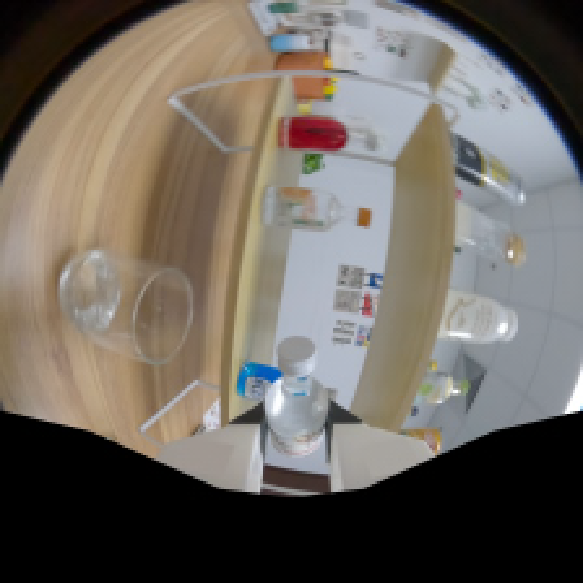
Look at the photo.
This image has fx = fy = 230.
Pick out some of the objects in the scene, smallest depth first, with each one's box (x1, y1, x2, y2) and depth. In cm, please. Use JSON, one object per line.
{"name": "clear drinking glass", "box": [60, 250, 193, 364], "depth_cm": 9.6}
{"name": "red bottle", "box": [278, 117, 349, 151], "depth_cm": 17.6}
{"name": "wooden shelf", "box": [351, 104, 455, 432], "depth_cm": 19.7}
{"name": "light blue bottle", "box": [237, 362, 281, 401], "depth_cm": 20.7}
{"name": "wooden shelf", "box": [221, 78, 302, 424], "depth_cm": 22.7}

